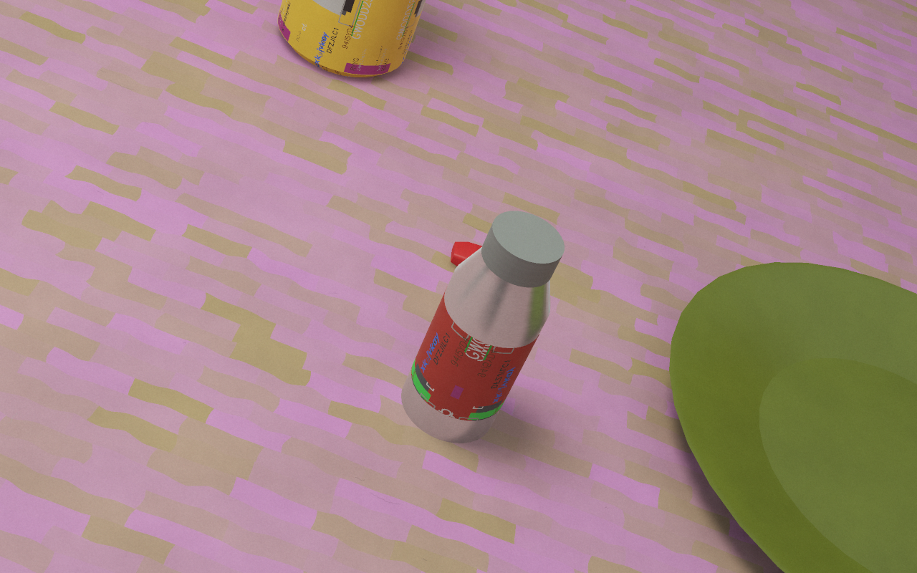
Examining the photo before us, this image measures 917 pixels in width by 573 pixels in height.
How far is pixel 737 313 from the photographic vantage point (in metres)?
0.672

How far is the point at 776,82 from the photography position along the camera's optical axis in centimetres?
90.5

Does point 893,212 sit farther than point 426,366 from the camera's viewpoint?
Yes

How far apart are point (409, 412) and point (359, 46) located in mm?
242

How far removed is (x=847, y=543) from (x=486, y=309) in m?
0.208

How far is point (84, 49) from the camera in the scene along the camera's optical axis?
0.679 m

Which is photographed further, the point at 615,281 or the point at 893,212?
the point at 893,212

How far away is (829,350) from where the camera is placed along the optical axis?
27.24 inches

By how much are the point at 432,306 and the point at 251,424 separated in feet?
0.401

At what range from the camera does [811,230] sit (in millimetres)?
781

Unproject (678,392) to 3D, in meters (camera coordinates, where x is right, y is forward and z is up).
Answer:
(0.100, 0.604, -0.048)

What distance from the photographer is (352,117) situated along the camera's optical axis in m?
0.713

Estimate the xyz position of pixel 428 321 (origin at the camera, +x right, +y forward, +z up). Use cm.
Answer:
(-1.4, 61.5, -1.6)

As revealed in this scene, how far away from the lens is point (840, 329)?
27.63 inches

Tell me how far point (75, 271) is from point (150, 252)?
36 mm

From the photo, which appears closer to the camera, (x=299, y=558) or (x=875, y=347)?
(x=299, y=558)

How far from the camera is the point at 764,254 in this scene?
0.747 meters
